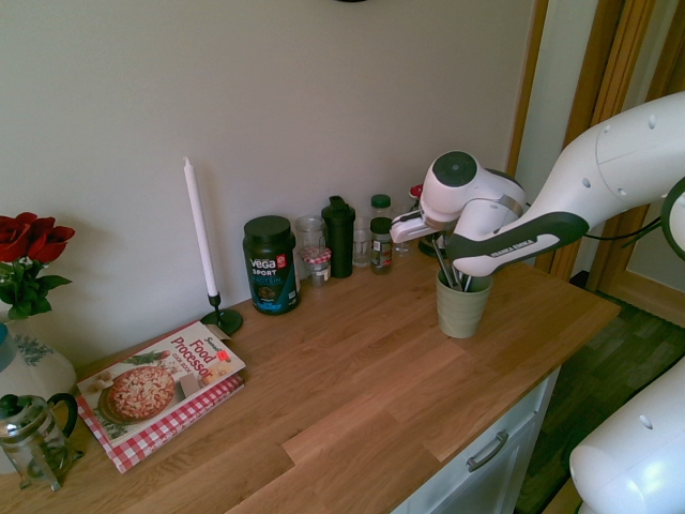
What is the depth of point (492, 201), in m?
0.71
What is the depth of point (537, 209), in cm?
56.3
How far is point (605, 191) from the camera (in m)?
0.49
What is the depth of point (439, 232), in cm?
95.5
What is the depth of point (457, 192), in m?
0.69
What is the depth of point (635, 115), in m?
0.45
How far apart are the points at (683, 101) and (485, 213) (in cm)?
31.1
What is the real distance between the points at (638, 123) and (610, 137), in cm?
3.0
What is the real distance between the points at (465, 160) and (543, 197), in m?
0.17
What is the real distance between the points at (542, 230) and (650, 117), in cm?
17.3
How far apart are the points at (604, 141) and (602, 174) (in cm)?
3.5
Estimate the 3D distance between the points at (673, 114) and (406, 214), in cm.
49.0
